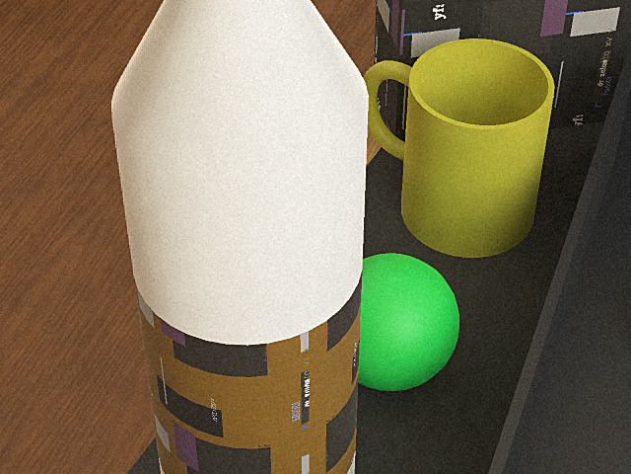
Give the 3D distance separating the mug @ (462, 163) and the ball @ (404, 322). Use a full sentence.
The distance separating the mug @ (462, 163) and the ball @ (404, 322) is roughly 105 millimeters.
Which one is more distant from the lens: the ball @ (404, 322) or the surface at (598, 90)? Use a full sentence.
Between the ball @ (404, 322) and the surface at (598, 90), the more distant from the lens is the surface at (598, 90).
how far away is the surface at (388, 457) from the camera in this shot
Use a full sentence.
In this image, the depth of the surface at (388, 457) is roughly 638 millimeters.
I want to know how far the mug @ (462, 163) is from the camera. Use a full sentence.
The camera's distance to the mug @ (462, 163) comes out to 684 millimeters.
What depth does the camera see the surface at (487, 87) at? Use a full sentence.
The surface at (487, 87) sits 737 millimeters from the camera.
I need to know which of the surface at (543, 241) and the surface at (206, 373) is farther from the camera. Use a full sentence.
As for the surface at (543, 241) and the surface at (206, 373), the farther away is the surface at (543, 241).
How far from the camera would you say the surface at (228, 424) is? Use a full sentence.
The depth at the surface at (228, 424) is 518 millimeters.
